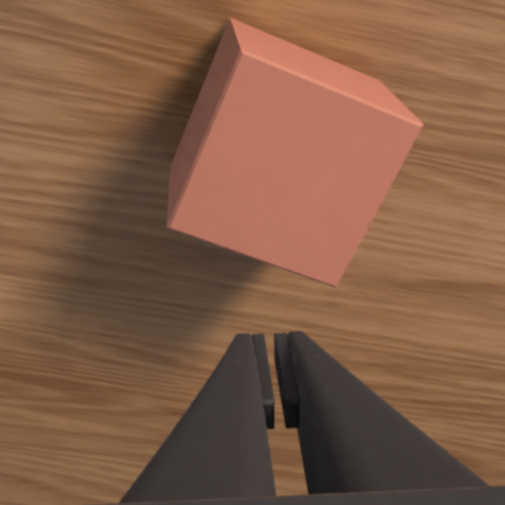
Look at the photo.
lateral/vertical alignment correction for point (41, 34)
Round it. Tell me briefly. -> You'd go 5 cm left and 3 cm up.
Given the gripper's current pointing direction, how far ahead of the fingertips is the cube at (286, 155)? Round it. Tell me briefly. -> Roughly 5 cm.
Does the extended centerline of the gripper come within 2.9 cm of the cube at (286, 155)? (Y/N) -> Y
